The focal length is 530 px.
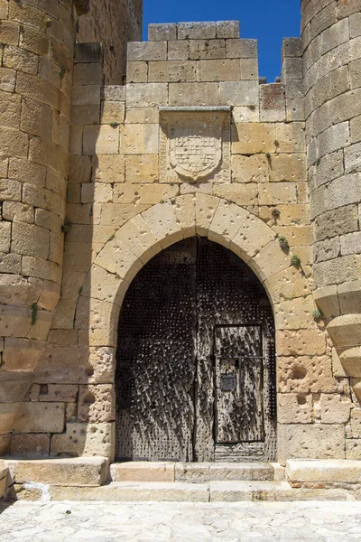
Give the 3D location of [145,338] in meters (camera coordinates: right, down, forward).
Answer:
(-0.38, 0.74, 5.91)

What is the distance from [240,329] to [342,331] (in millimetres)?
1165

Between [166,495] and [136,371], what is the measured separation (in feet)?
4.46

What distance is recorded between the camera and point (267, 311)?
5.92m

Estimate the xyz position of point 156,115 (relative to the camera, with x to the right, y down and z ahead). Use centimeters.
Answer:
(-27, -173, 594)

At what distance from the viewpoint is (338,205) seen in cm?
527

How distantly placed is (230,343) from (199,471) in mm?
1374

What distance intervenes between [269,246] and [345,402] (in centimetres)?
173

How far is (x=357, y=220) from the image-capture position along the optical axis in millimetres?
5113

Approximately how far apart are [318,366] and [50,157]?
11.4 ft

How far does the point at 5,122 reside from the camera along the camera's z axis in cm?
527

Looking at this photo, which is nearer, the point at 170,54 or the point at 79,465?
the point at 79,465

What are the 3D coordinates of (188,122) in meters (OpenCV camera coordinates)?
(0.08, -1.63, 5.88)

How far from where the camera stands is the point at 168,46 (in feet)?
20.0

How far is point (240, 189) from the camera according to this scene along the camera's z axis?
18.9 feet

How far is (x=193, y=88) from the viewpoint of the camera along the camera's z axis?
19.6 ft

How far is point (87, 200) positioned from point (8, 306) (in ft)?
4.81

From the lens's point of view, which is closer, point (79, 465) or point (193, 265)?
point (79, 465)

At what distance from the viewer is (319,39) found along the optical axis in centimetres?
568

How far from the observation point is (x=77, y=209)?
5.81 metres
